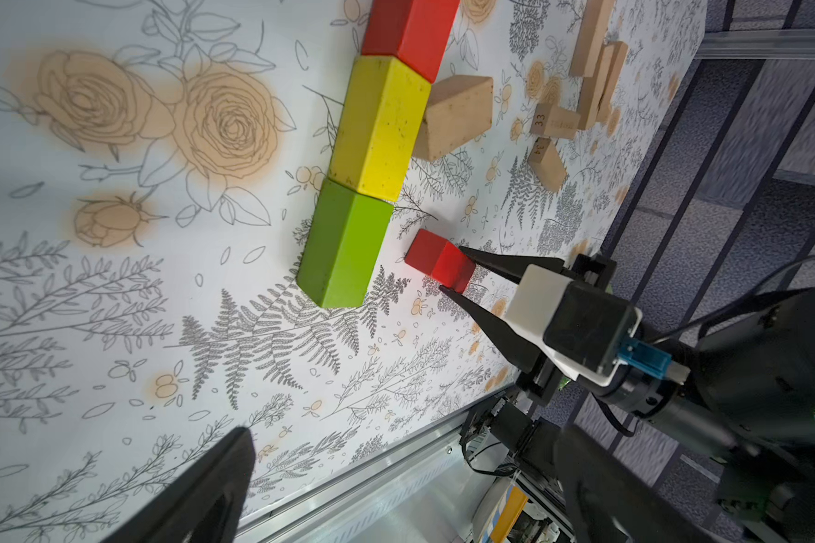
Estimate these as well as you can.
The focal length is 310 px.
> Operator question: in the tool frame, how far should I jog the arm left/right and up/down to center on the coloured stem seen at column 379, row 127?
0.4 in left, then 3.0 in up.
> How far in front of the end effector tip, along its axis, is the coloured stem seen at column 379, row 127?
3.8 in.
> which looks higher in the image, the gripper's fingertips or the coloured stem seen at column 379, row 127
The coloured stem seen at column 379, row 127.
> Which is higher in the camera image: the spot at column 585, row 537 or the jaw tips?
The jaw tips.
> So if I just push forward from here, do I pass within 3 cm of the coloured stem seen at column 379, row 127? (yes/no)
No.
